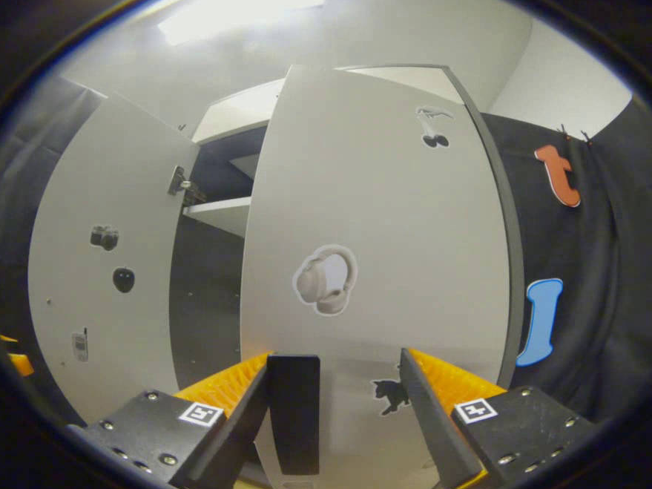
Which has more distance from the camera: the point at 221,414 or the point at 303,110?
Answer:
Farther: the point at 303,110
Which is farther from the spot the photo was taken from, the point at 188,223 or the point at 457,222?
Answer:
The point at 188,223, by depth.
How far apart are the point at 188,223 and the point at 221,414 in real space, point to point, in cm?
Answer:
Straight line: 39.6 centimetres.
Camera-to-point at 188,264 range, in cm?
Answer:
Looks like 38.0 centimetres.
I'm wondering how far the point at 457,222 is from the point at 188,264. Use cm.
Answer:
Estimated: 42.2 centimetres.
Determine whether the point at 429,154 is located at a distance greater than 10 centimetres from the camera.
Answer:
yes
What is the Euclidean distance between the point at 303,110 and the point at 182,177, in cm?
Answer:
The distance is about 27.4 centimetres.
